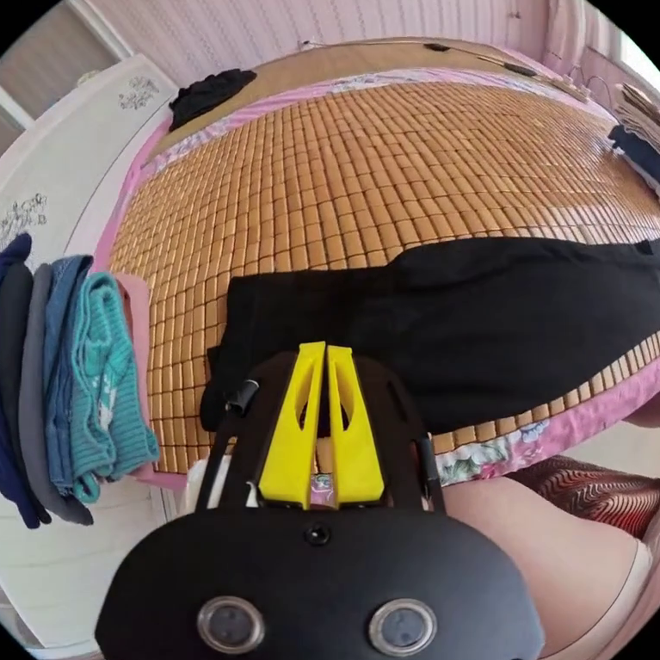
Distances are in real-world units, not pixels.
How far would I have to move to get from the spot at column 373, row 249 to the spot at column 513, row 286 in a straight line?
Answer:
About 0.199 m.
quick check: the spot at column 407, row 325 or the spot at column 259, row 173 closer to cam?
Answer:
The spot at column 407, row 325.
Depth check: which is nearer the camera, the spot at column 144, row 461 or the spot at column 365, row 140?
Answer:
The spot at column 144, row 461.
